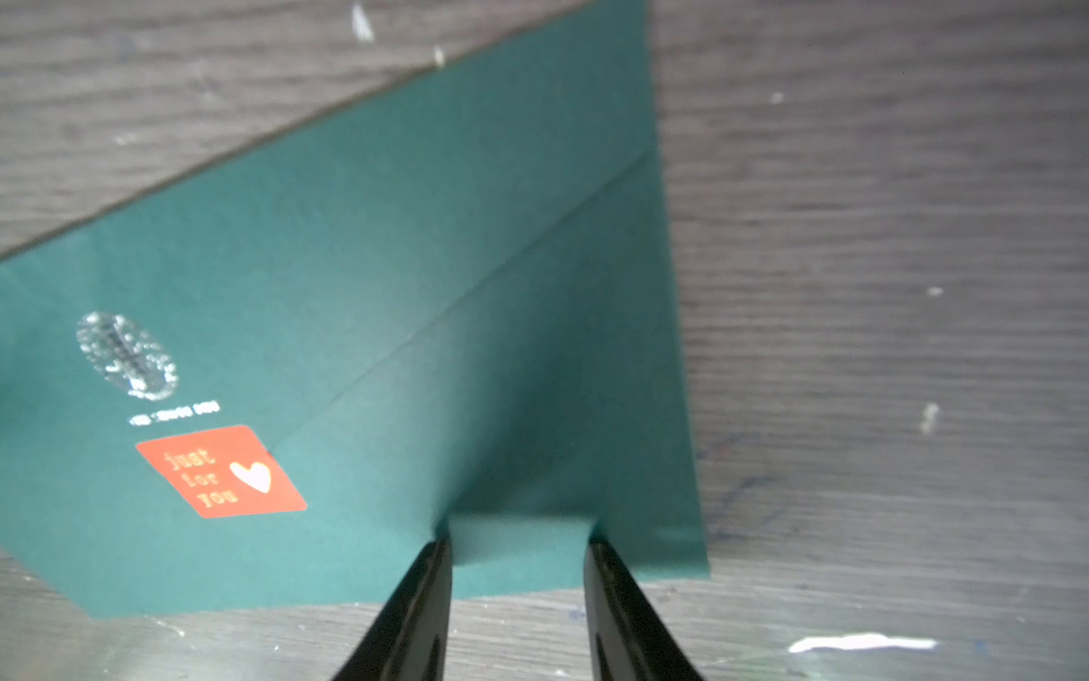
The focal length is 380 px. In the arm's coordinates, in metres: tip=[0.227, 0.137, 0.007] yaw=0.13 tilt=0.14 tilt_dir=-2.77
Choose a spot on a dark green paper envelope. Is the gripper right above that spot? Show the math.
Dark green paper envelope: at (402, 282)
Where the gripper would land: (531, 557)
Gap right in the picture ≈ -0.023 m
Gap up in the picture ≈ 0.066 m
Picture right, in the arm's axes = (cos(yaw), sin(yaw)) = (cos(0.13), sin(0.13)) = (0.992, 0.130)
Picture up, in the arm's axes = (-sin(yaw), cos(yaw)) = (-0.130, 0.992)
Move = gap right × picture right + gap up × picture up = -0.023 × (0.992, 0.130) + 0.066 × (-0.130, 0.992) = (-0.031, 0.062) m
Target = tip + move = (0.227, 0.137) + (-0.031, 0.062) = (0.196, 0.199) m
Distance to move = √((-0.031)² + 0.062²) = 0.069 m
Lined up (within 0.02 m)? 0.069 ≥ 0.02, so no
